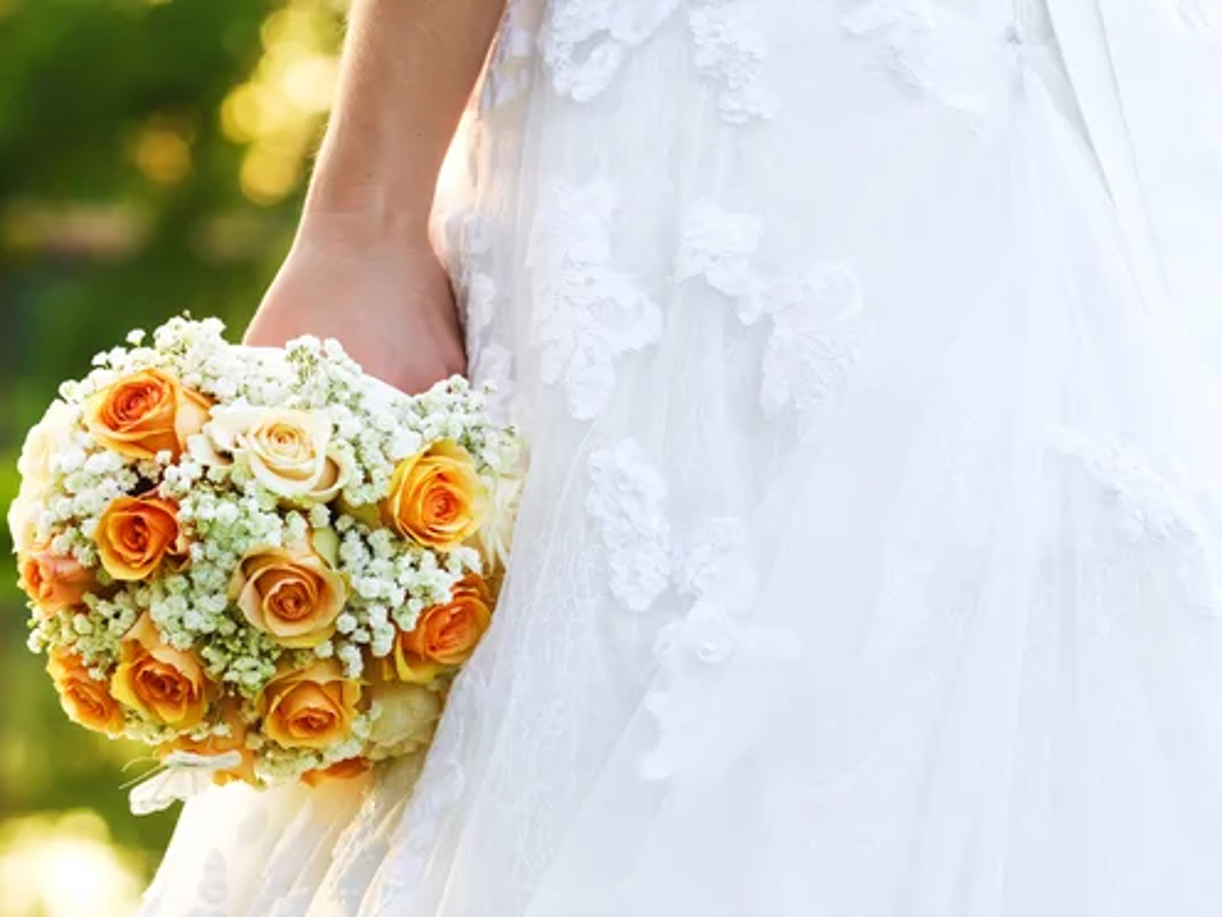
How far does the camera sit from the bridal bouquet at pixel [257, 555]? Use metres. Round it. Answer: Approx. 1.40 m.
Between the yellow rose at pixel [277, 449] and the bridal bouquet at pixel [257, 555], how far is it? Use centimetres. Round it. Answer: Approx. 5 cm.
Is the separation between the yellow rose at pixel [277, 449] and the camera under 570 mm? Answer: No.
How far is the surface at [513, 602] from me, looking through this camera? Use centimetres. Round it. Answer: Approx. 141 cm.
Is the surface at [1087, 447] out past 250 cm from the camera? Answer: No.
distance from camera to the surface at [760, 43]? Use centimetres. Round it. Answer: Approx. 142 cm.
